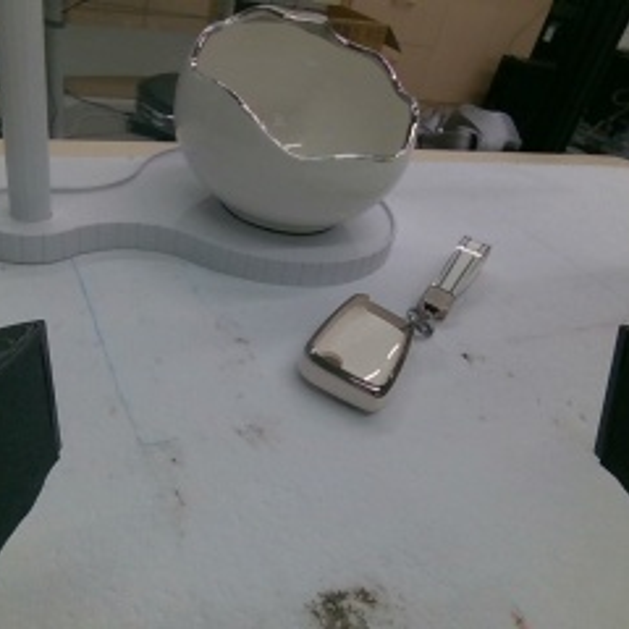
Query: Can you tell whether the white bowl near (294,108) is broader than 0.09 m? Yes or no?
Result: Yes
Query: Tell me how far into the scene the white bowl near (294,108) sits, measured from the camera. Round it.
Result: ~0.37 m
